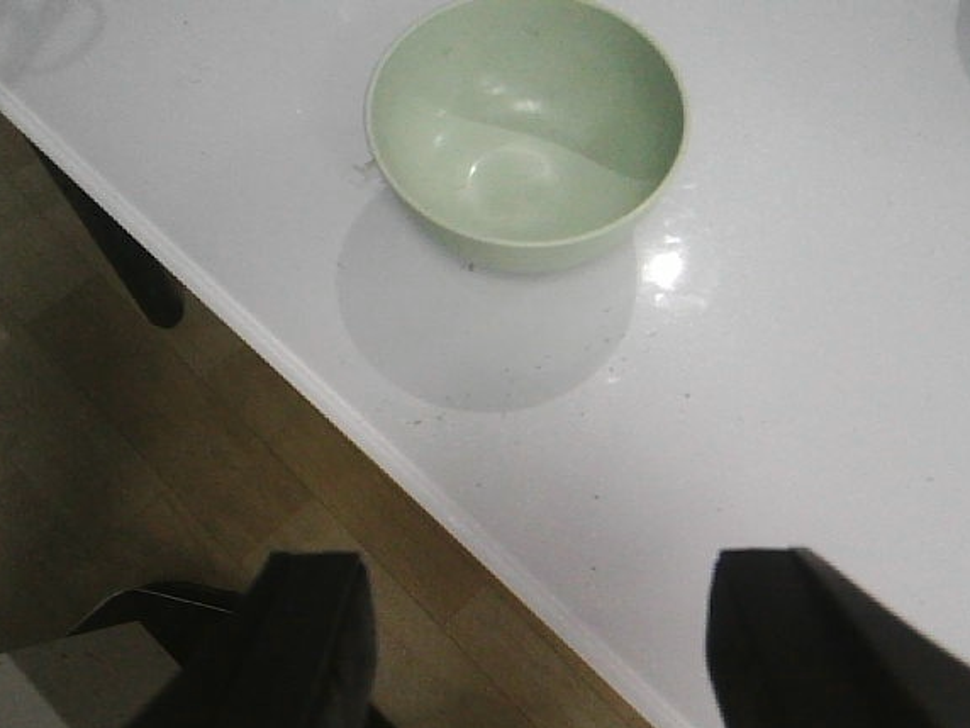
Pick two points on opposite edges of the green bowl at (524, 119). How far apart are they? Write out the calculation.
Actual span ≈ 12.8 cm
Opposite edges: (368, 135), (682, 135)
Span in the image = 682 - 368 = 314 px
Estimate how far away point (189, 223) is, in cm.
38.7
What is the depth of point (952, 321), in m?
0.380
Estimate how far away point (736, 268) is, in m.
0.387
